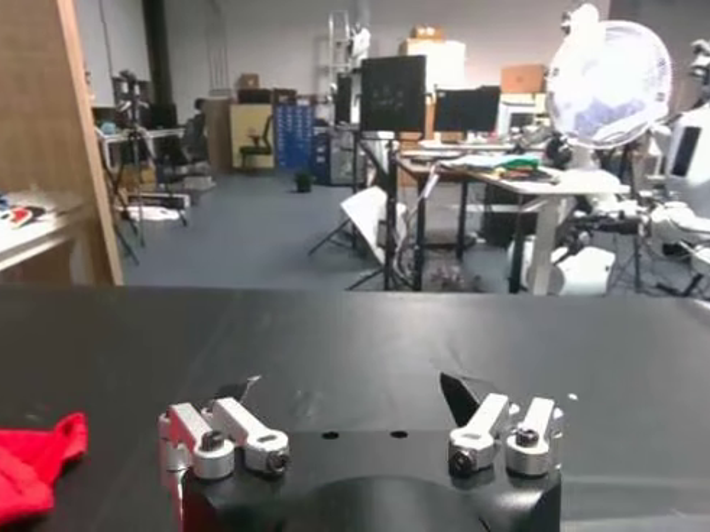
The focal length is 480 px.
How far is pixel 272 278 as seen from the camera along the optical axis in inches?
117.39

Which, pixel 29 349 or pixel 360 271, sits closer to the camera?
pixel 29 349

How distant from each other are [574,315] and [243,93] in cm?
689.3

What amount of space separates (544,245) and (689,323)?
1110mm

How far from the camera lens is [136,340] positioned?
0.510m

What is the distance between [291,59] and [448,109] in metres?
3.855

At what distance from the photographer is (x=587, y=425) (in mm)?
385

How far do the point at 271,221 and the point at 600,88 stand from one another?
326.8cm

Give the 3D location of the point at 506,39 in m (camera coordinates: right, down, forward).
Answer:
(1.895, -2.834, 6.091)

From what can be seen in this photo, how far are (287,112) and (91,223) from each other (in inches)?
235.54

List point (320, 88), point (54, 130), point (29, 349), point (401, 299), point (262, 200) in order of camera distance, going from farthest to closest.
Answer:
1. point (320, 88)
2. point (262, 200)
3. point (54, 130)
4. point (401, 299)
5. point (29, 349)

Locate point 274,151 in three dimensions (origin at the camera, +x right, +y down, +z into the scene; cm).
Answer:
(-119.3, -167.7, 694.9)

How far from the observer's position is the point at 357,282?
266.8cm

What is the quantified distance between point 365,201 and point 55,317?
283.6cm

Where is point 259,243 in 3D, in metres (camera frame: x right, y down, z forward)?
(-0.744, -0.173, 3.670)

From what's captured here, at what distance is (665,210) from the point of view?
53.82 inches

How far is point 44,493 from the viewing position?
0.946 ft

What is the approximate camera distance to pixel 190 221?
13.986 feet

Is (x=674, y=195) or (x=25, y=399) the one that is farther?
(x=674, y=195)

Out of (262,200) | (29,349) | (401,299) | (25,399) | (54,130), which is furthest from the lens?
(262,200)

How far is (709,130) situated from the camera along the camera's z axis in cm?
154.6

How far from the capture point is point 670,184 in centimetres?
165.7

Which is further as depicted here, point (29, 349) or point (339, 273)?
point (339, 273)
